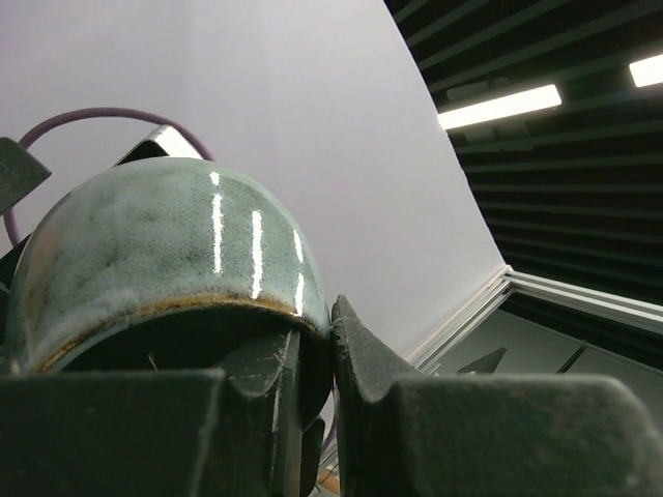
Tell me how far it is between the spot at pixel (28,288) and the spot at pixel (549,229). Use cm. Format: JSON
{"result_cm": 292.3}

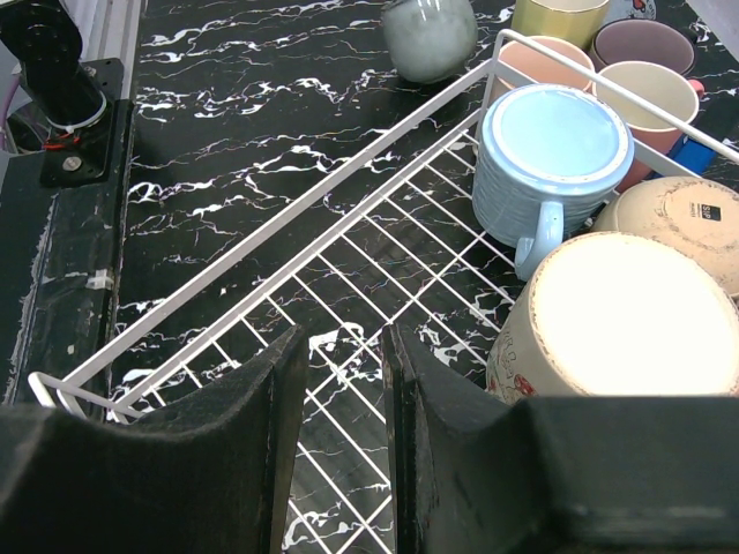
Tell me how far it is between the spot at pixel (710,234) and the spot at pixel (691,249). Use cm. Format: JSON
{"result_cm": 1.7}

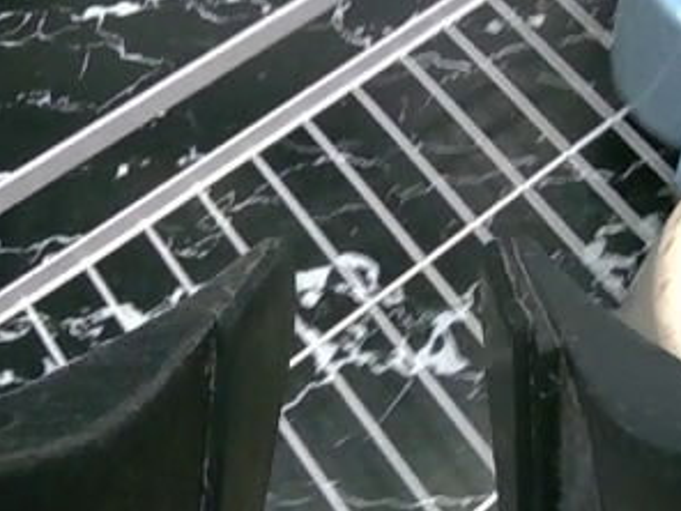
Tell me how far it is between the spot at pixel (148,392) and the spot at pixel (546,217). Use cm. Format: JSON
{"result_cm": 34.1}

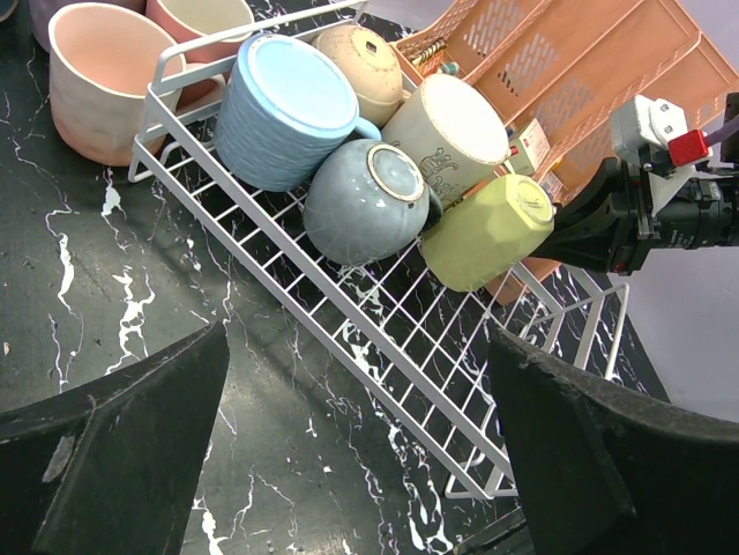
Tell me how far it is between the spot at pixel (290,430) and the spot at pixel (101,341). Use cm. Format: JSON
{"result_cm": 15.4}

